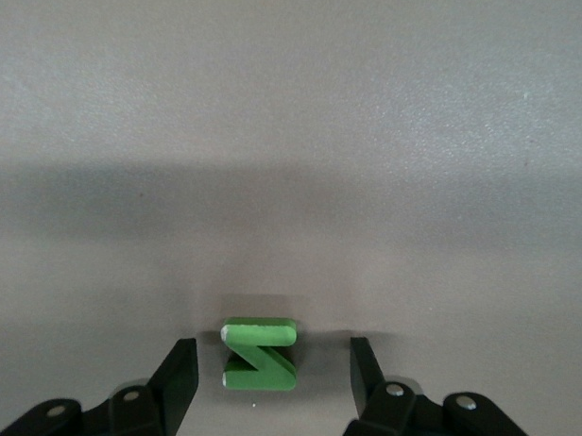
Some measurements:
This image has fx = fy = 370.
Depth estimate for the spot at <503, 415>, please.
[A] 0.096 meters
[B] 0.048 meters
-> A
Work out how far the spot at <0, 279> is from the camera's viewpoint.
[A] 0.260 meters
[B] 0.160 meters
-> B
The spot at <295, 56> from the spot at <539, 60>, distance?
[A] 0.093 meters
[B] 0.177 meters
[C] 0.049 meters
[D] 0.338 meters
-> A
